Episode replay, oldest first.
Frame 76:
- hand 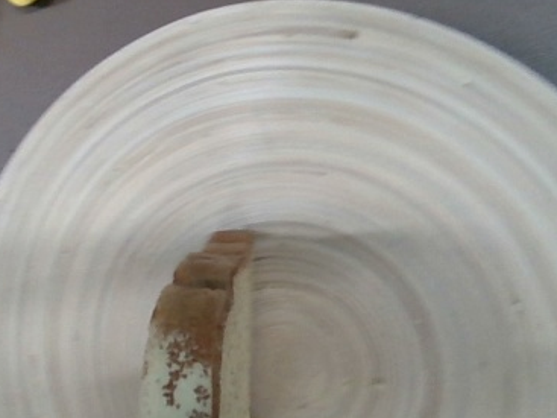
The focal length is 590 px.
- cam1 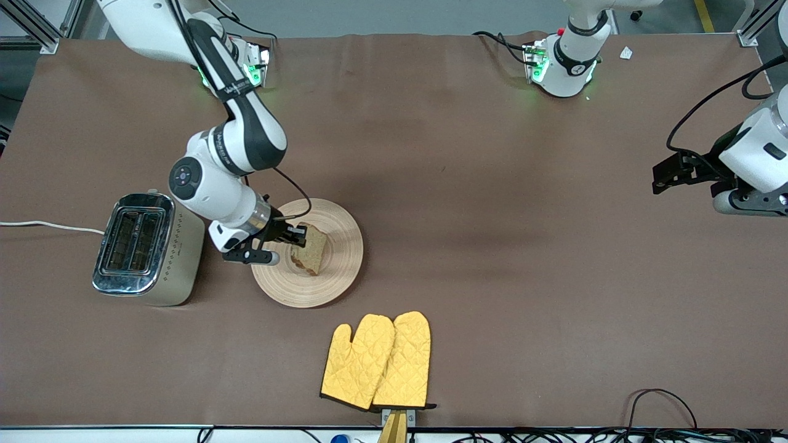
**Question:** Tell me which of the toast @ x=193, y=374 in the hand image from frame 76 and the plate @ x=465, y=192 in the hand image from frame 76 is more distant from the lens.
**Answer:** plate

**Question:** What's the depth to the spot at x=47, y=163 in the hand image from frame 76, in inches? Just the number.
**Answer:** 10.1

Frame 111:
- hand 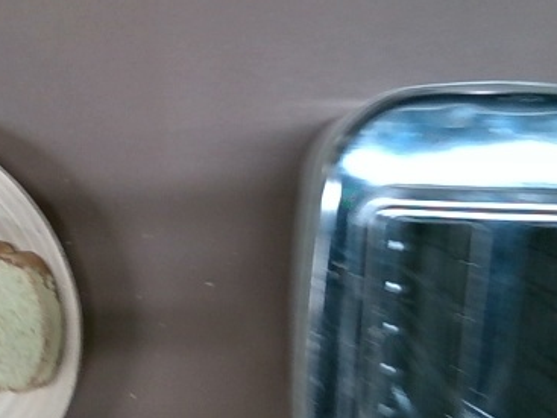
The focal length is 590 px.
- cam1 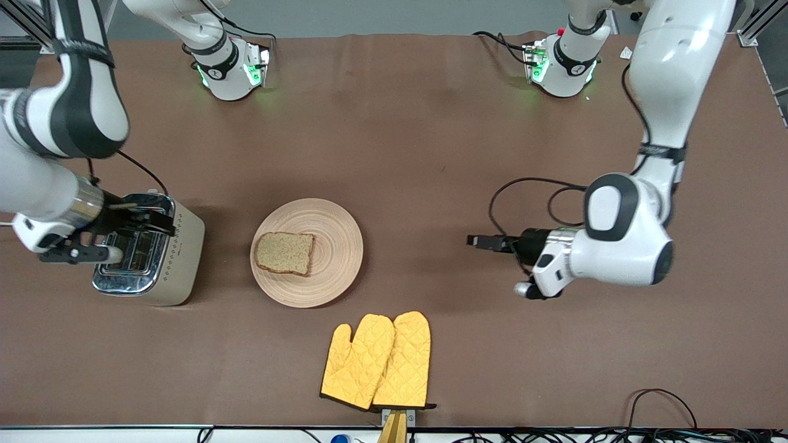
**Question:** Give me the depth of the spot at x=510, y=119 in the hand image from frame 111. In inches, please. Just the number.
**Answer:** 9.7

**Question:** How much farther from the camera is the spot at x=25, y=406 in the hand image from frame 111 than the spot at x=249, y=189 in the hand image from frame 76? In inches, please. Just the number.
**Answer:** 6.2

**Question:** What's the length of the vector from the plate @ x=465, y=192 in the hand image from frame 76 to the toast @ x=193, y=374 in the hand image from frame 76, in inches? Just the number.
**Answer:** 5.8

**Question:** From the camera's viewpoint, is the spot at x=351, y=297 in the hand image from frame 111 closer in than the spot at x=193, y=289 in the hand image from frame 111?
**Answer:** yes

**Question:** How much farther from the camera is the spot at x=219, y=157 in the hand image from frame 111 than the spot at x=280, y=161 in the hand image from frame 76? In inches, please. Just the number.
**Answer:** 6.9

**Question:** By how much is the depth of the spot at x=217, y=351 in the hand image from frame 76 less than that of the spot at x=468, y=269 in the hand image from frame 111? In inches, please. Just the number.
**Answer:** 5.1

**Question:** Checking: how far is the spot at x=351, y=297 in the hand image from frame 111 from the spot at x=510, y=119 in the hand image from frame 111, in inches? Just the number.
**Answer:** 3.8

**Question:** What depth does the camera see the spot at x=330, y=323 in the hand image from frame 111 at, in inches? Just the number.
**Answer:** 10.2

